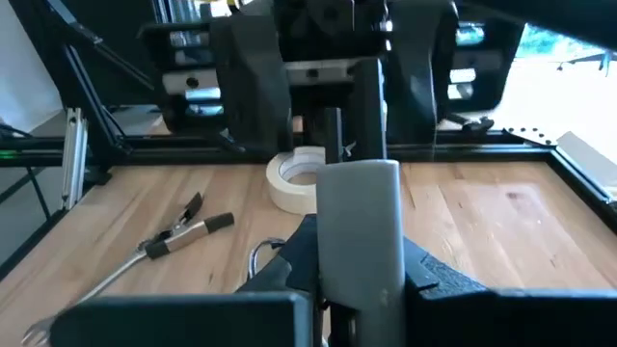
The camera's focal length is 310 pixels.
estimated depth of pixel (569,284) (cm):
33
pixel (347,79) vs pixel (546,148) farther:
pixel (546,148)
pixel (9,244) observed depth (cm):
40
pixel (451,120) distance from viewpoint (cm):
58
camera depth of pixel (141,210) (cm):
45
